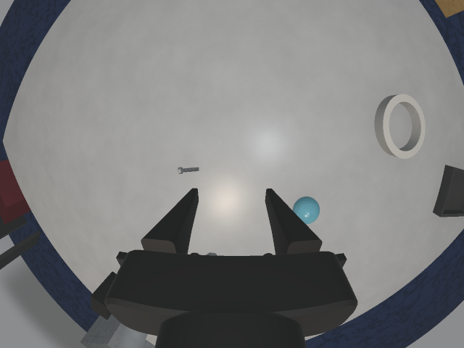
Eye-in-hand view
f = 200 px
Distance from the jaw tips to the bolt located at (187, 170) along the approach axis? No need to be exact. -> 12 cm
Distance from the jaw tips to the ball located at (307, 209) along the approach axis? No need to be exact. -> 7 cm
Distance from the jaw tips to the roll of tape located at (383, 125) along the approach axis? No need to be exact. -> 9 cm
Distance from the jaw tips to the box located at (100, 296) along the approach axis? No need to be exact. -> 2 cm
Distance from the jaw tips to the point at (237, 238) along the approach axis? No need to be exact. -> 10 cm
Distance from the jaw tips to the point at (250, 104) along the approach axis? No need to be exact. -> 13 cm
